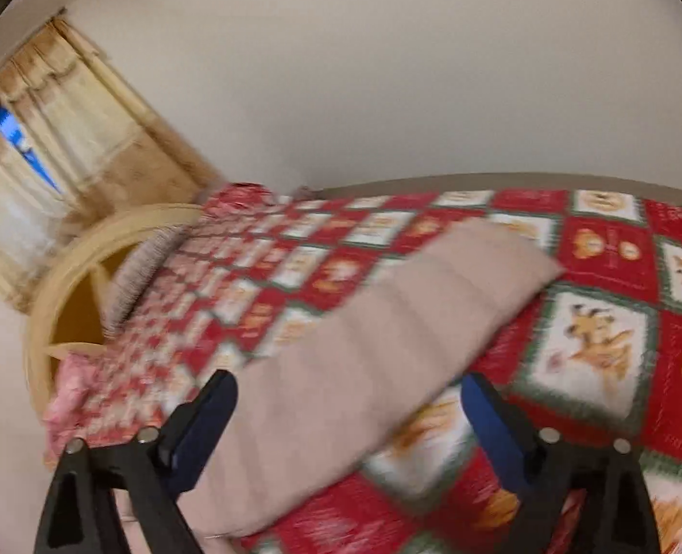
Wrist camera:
Which has the larger distance to the camera, point <216, 73> or point <148, 301>?
A: point <148, 301>
B: point <216, 73>
Answer: B
Work out how far the plain wall near <402, 83> is from the camera's viewpoint.
A: 35.9 inches
B: 24.0 inches
C: 16.1 inches
Answer: A
what is distance between point <216, 73> and the plain wall near <402, 83>
A: 184.3 inches
B: 22.3 inches
C: 45.1 inches
D: 91.2 inches
Answer: C
what depth is point <392, 290> at
A: 4.9 inches
B: 7.4 inches
C: 11.3 inches
Answer: C
What's the camera depth reading for point <406, 56>?
A: 31.4 inches
B: 71.5 inches
C: 47.4 inches
Answer: A
Estimate how far from the lens point <540, 409> is.
A: 5.8 inches
B: 0.7 inches
C: 1.5 inches
D: 2.9 inches
Answer: A
